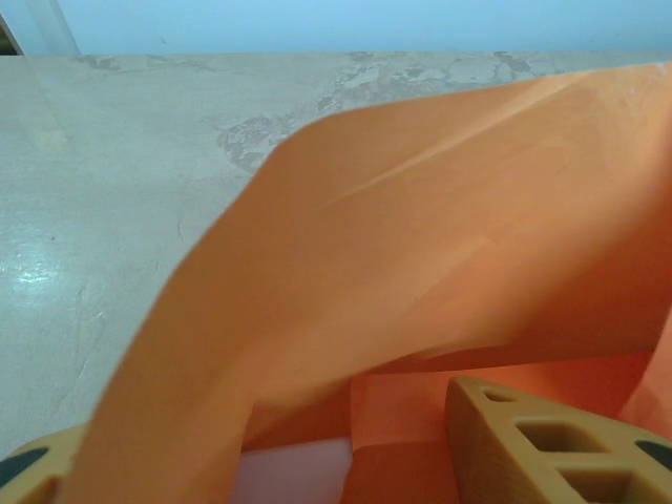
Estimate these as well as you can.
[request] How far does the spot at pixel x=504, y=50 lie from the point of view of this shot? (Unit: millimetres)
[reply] 536 millimetres
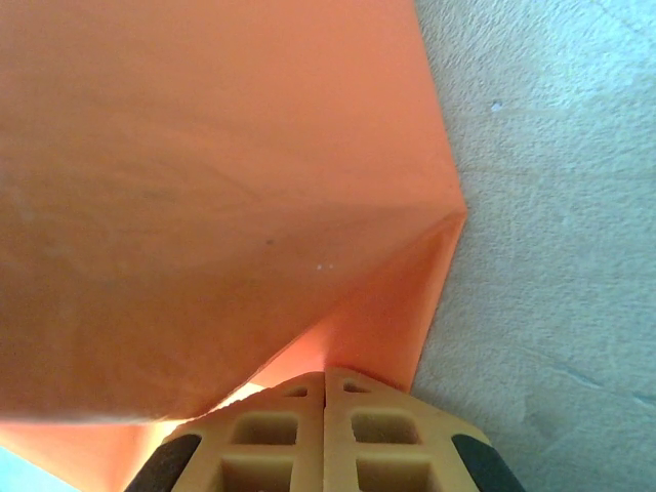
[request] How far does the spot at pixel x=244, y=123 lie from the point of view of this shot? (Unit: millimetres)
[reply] 76 millimetres
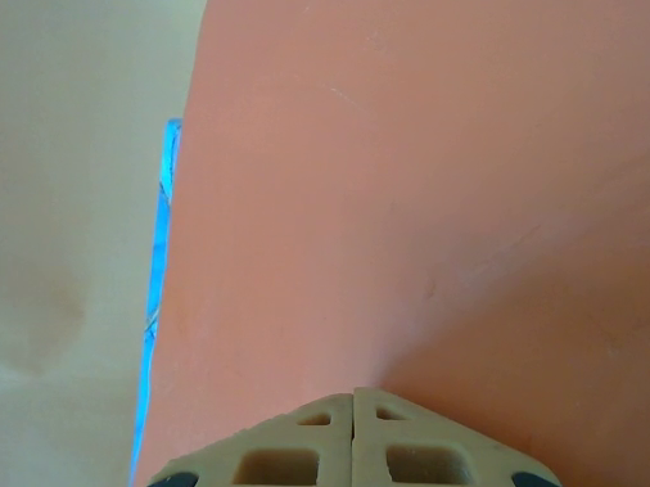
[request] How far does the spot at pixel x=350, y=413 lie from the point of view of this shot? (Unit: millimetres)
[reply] 82 millimetres
